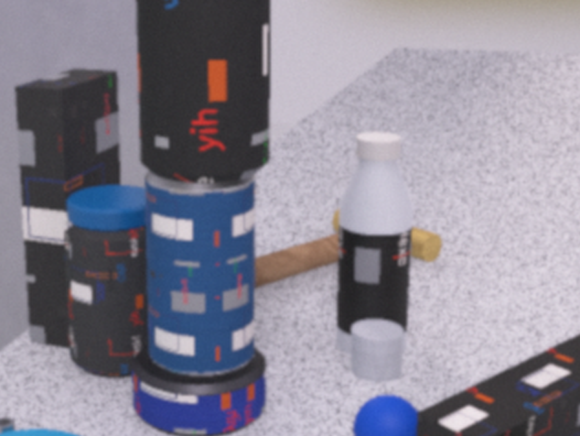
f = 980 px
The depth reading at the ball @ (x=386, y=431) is 551 millimetres.
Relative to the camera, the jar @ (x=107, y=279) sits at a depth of 634 millimetres.
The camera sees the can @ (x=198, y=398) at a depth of 580 millimetres.
